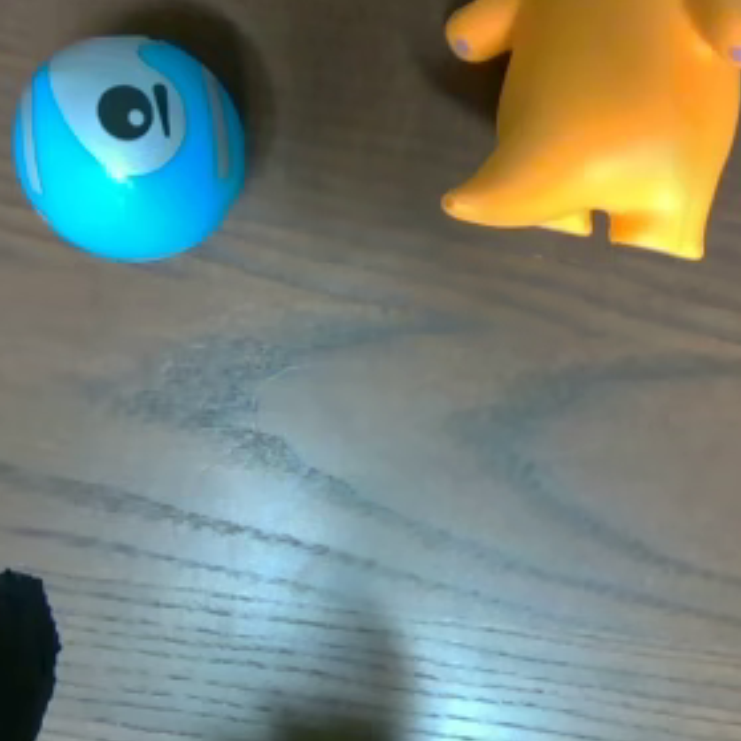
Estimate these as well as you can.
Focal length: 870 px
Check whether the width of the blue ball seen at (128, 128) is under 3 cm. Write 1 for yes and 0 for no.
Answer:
0
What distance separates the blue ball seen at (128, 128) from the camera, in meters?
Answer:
0.20
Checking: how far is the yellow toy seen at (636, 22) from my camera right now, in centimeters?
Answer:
21
